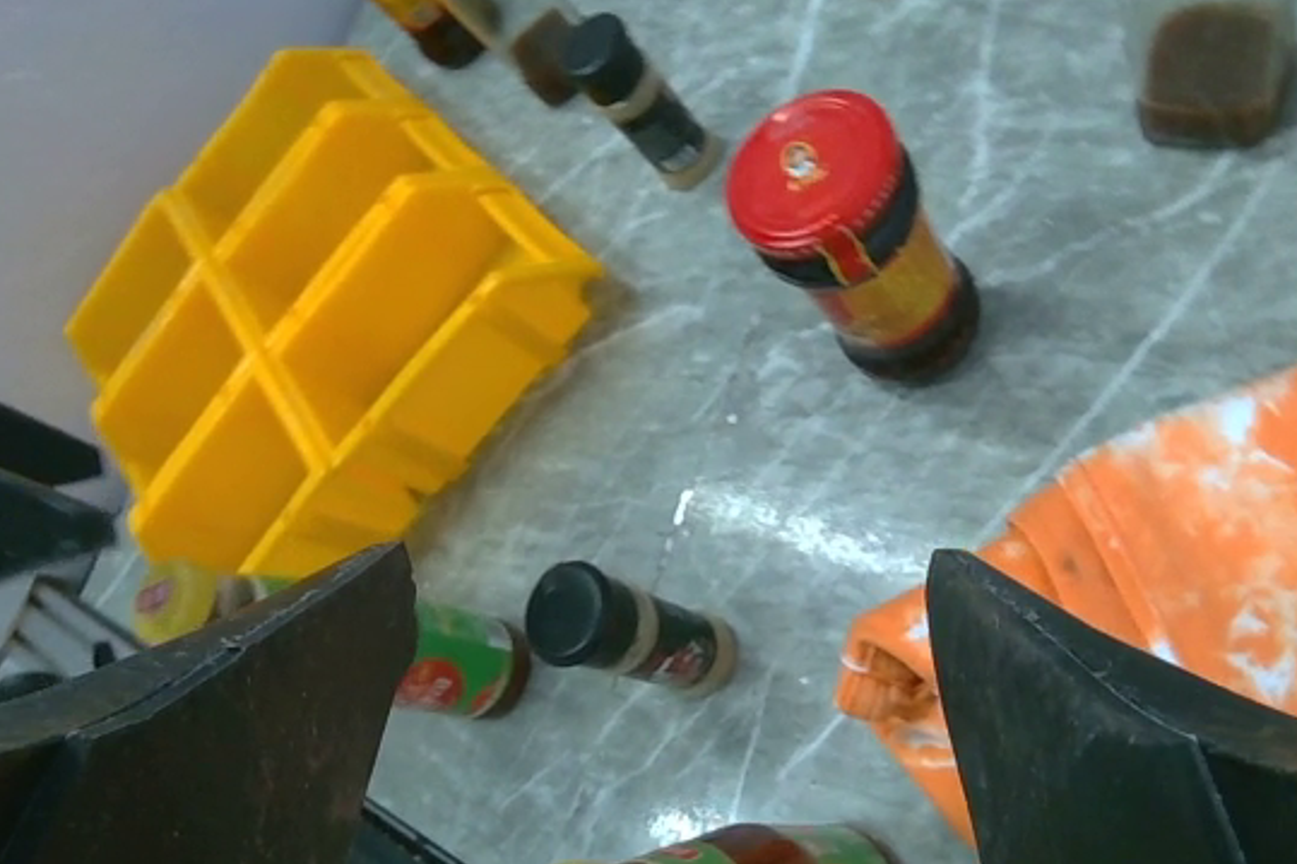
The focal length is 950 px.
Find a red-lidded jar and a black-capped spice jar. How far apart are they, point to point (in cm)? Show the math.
Red-lidded jar: at (819, 184), depth ≈ 33.1 cm
Black-capped spice jar: at (585, 622), depth ≈ 35.2 cm
Difference in the image plane ≈ 17.8 cm
Depth difference = 35.2 - 33.1 = 2.1 cm
Straight-line distance = sqrt(difference in the image plane^2 + depth difference^2) = sqrt(17.8^2 + 2.1^2) = 17.9 cm
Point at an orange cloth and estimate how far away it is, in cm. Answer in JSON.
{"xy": [1259, 537], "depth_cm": 31.5}
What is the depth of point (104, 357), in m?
0.738
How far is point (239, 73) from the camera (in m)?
0.797
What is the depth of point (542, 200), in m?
0.612
